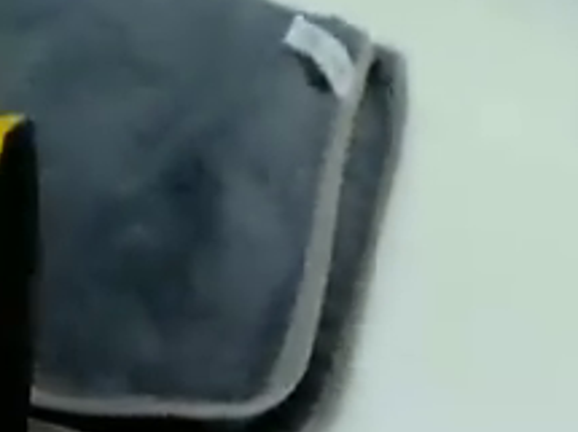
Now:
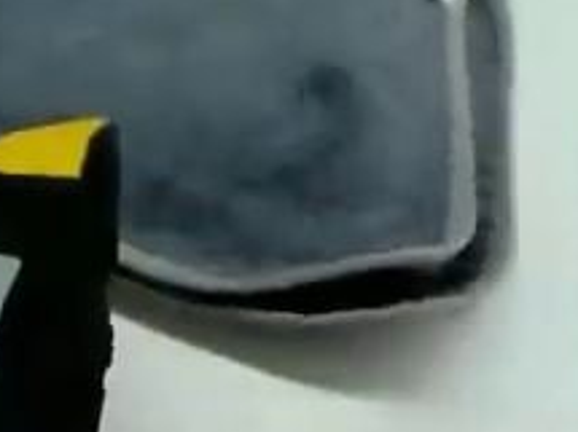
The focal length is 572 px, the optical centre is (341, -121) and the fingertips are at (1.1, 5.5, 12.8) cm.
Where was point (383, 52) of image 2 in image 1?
[255, 147]
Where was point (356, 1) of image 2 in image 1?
[239, 82]
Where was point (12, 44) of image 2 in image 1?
out of view
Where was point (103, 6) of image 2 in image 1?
out of view
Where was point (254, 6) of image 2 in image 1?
[134, 72]
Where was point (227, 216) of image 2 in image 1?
[67, 315]
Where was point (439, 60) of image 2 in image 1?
[315, 163]
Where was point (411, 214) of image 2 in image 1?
[241, 344]
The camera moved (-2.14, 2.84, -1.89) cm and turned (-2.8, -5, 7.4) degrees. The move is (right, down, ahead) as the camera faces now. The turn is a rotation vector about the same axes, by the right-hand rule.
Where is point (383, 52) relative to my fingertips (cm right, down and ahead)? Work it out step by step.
Match in image 1: (255, 147)
Lens distortion: too large to triangulate
Depth ≈ 25.4 cm
Right of the camera ≈ 1.9 cm
Down from the camera ≈ 8.0 cm
From the fingertips = (right, down, depth) - fingertips = (1.9, 8.0, 25.4) - (1.1, 5.5, 12.8) = (0.8, 2.5, 12.6) cm
Between the fingers? no
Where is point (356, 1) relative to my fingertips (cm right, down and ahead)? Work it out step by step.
Match in image 1: (239, 82)
Lens distortion: too large to triangulate
Depth ≈ 30.7 cm
Right of the camera ≈ 0.8 cm
Down from the camera ≈ 6.7 cm
From the fingertips = (right, down, depth) - fingertips = (0.8, 6.7, 30.7) - (1.1, 5.5, 12.8) = (-0.3, 1.2, 17.9) cm
Between the fingers? no
